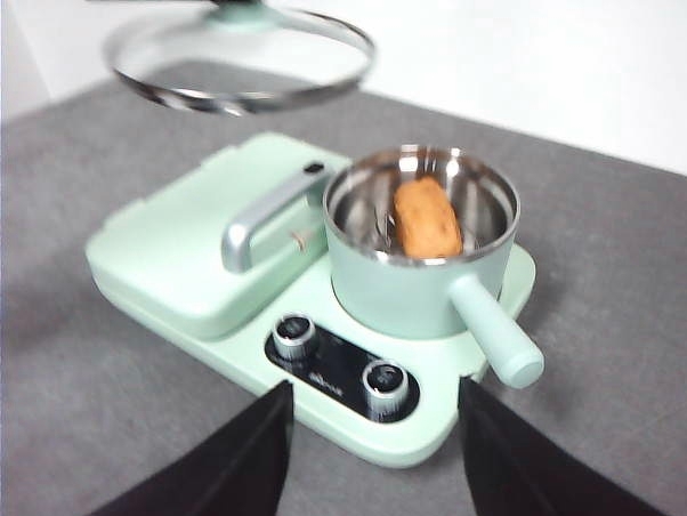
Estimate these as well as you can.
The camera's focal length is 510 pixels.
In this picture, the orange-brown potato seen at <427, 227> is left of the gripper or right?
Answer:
Right.
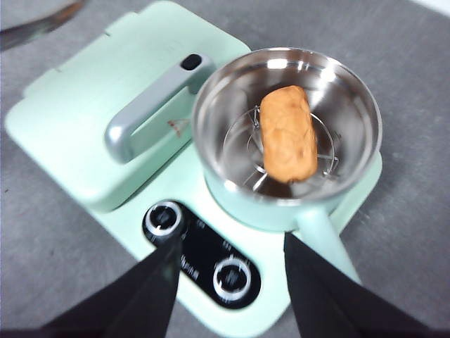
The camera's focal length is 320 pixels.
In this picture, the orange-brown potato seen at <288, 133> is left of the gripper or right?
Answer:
Right.
